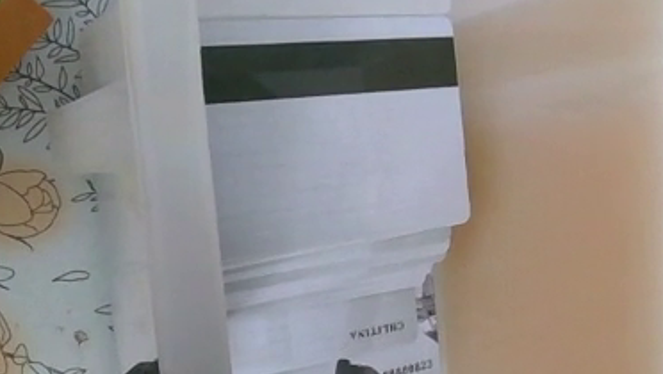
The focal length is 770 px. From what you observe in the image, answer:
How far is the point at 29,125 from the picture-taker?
17.6 cm

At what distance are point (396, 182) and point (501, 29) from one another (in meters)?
0.044

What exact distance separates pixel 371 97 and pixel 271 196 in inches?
1.26

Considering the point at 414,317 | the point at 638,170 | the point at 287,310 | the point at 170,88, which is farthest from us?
the point at 414,317

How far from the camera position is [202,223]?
0.113 metres

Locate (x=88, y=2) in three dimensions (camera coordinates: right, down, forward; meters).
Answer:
(-0.058, -0.043, 0.183)

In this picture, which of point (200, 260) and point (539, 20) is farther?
point (539, 20)

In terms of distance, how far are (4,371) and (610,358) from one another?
0.142 meters

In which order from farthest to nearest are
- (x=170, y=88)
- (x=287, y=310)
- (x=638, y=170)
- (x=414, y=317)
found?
1. (x=414, y=317)
2. (x=287, y=310)
3. (x=638, y=170)
4. (x=170, y=88)

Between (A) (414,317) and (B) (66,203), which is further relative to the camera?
(A) (414,317)

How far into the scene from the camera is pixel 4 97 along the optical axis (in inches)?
6.83

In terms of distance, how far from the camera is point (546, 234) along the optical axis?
0.193 meters

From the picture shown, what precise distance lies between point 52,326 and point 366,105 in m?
0.090

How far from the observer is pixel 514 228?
0.202 metres

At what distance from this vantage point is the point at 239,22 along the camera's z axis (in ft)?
0.512

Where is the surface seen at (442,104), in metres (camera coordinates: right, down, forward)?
(0.026, -0.019, 0.189)

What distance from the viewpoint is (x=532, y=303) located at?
19.9 centimetres

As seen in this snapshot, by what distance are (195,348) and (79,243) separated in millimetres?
79

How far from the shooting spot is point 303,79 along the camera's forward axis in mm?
166

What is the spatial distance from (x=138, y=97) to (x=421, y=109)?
0.090m

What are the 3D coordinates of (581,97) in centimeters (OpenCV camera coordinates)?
(5.5, -1.9, 17.9)

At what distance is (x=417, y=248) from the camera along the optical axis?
20.7 centimetres

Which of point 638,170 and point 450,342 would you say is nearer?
point 638,170
